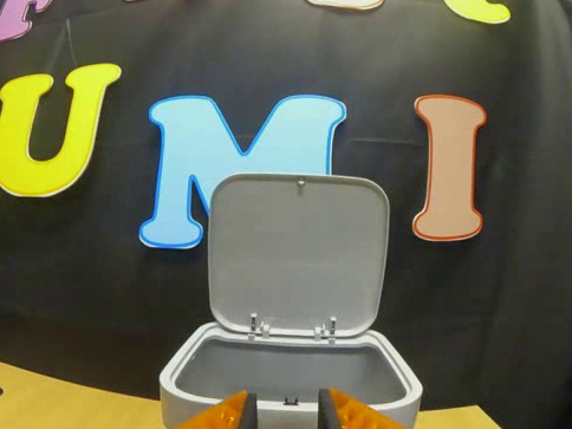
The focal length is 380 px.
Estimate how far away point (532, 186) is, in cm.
62.2
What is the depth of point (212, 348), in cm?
38.3
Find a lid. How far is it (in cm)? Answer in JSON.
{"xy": [294, 223], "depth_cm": 38.7}
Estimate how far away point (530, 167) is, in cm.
62.0
